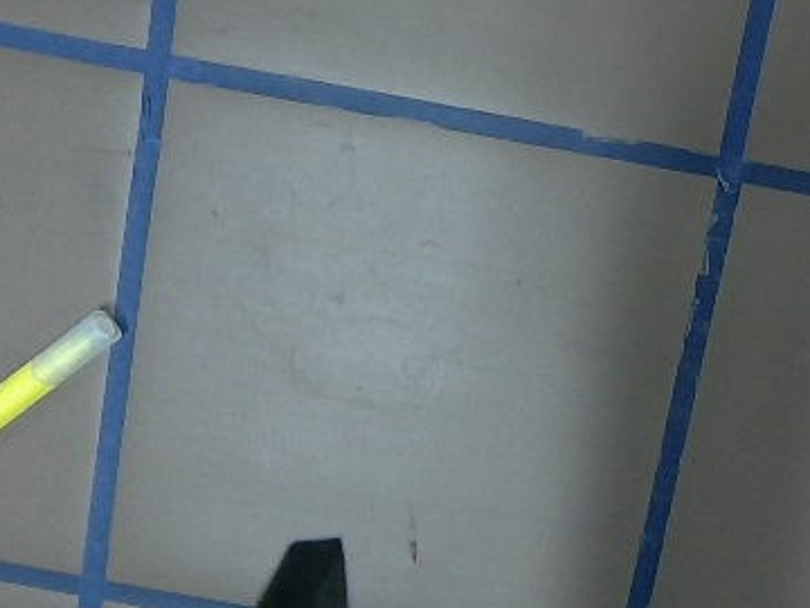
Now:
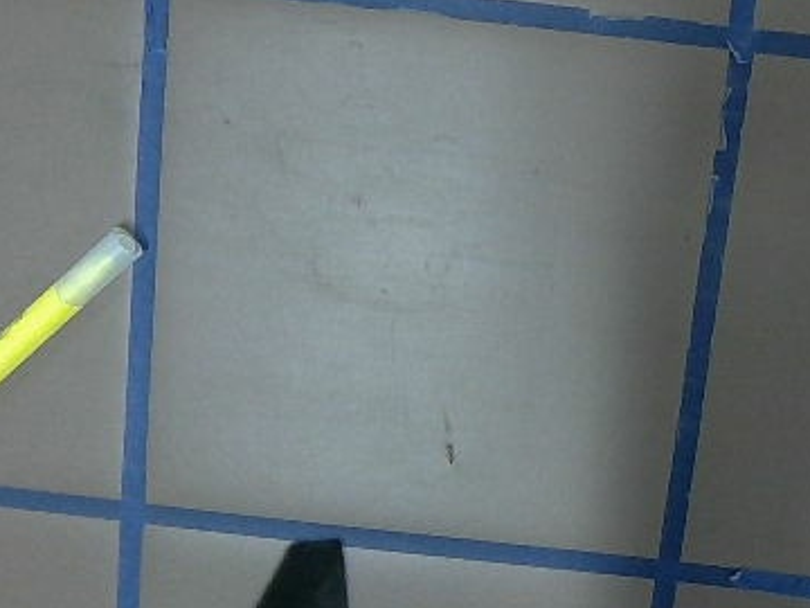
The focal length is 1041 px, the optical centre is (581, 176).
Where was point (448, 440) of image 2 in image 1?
[413, 538]
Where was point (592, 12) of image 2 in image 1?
[586, 133]
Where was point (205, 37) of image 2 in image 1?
[199, 129]
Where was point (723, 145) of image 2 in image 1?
[705, 270]
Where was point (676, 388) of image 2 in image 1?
[643, 503]
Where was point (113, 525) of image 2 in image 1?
[72, 600]
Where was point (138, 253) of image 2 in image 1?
[116, 336]
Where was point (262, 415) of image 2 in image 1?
[229, 502]
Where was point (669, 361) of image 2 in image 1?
[638, 476]
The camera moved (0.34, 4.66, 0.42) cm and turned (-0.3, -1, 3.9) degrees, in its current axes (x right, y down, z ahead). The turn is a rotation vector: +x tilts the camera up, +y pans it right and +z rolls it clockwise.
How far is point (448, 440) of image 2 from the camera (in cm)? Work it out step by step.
Same point in image 1: (413, 538)
Lens distortion: small
Corrected for the turn = (413, 538) rotated by (0.3, 1, -3.9) degrees = (457, 541)
Disparity in y = 541 - 440 = 101 px
Pixels from centre = 541 - 176 = 365 px
Depth = (focal length * move down - pixels from centre * move ahead) / disparity = (1041 * 4.66 - 365 * 0.42) / 101 = (4851.06 - 153.3) / 101 = 4697.76 / 101 = 46.5 cm
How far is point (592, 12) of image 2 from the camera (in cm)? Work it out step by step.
Same point in image 1: (586, 133)
Lens distortion: small
Corrected for the turn = (586, 133) rotated by (0.3, 1, -3.9) degrees = (601, 127)
Disparity in y = 127 - 12 = 115 px
Pixels from centre = 127 - 176 = -49 px
Depth = (focal length * move down - pixels from centre * move ahead) / disparity = (1041 * 4.66 - (-49) * 0.42) / 115 = (4851.06 - (-20.58)) / 115 = 4871.64 / 115 = 42.4 cm
